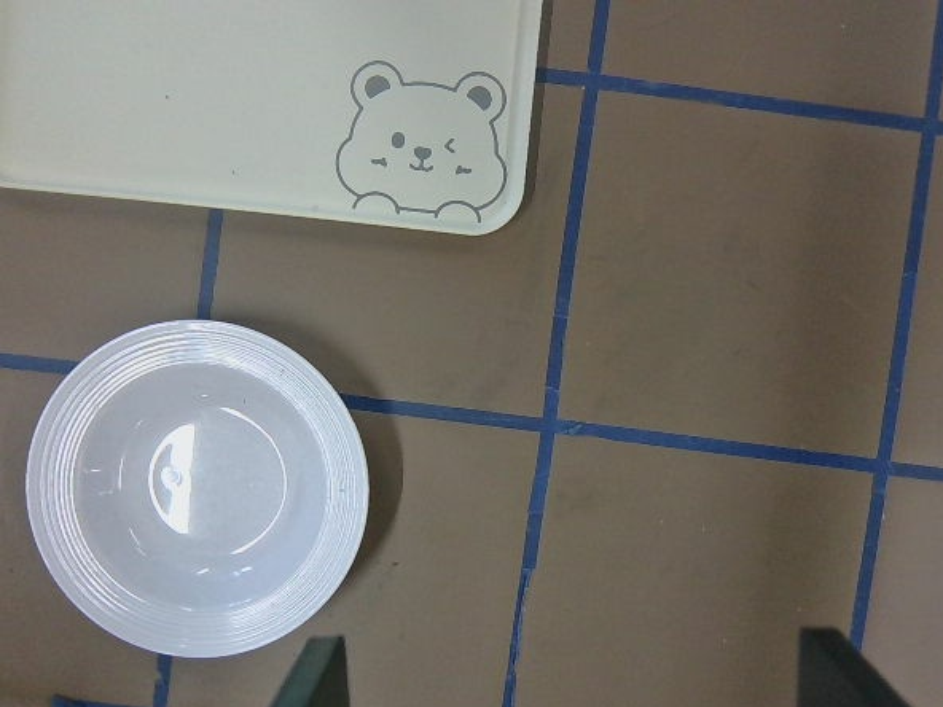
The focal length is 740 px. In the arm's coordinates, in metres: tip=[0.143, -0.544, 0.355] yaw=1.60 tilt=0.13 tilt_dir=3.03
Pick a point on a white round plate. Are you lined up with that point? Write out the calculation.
White round plate: at (196, 484)
Going straight down, the gripper lands at: (523, 476)
Error right in the picture ~ -0.223 m
Error up in the picture ~ 0.001 m
Picture right, in the arm's axes = (cos(yaw), sin(yaw)) = (cos(1.60), sin(1.60)) = (-0.029, 1.000)
Picture up, in the arm's axes = (-sin(yaw), cos(yaw)) = (-1.000, -0.029)
Move = error right * picture right + error up * picture up = -0.223 * (-0.029, 1.000) + 0.001 * (-1.000, -0.029) = (0.005, -0.223) m
Goal = tip + move = (0.143, -0.544) + (0.005, -0.223) = (0.148, -0.767) m
Distance to move = sqrt(0.005**2 + (-0.223)**2) = 0.223 m
Lined up (within 0.02 m)? 0.223 >= 0.02, so no
